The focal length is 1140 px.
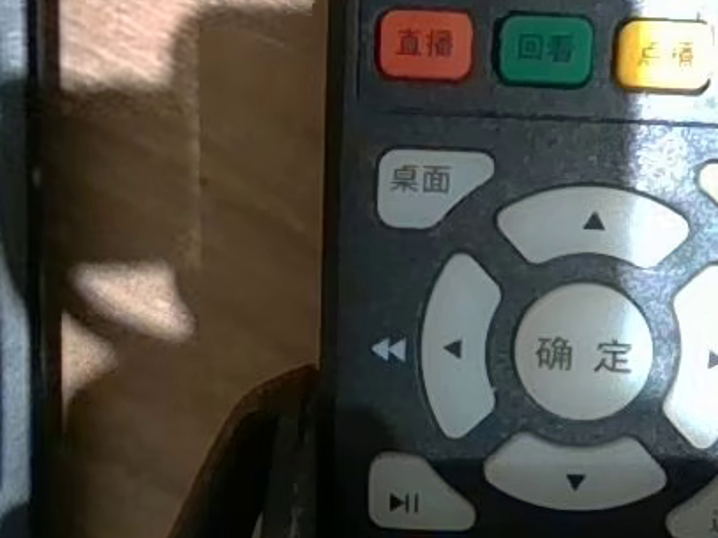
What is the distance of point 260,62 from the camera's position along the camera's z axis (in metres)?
0.157

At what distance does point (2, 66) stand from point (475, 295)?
3.12 inches

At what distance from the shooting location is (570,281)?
88 millimetres

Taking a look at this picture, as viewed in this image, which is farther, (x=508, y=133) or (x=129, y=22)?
(x=129, y=22)

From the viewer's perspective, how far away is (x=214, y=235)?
0.520 ft

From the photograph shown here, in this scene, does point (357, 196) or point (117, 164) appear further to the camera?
point (117, 164)

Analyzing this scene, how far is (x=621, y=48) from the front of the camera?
8.6cm

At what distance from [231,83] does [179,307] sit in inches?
1.22

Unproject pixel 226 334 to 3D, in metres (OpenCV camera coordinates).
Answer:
(-0.018, 0.009, 0.159)

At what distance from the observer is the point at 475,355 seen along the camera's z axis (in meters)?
0.089

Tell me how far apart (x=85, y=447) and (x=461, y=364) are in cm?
8.8

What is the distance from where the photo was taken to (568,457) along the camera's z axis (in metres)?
0.088

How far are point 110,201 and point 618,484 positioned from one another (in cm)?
9.4

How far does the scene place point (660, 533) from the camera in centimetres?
8.8

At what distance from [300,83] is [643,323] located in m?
0.080

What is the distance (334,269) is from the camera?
9.0 centimetres

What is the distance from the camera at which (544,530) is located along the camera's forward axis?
0.089 m

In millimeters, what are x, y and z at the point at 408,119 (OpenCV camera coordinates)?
(4, -11, 88)

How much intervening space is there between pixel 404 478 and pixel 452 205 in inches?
0.86

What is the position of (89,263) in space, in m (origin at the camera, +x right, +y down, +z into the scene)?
(-0.037, 0.000, 0.161)
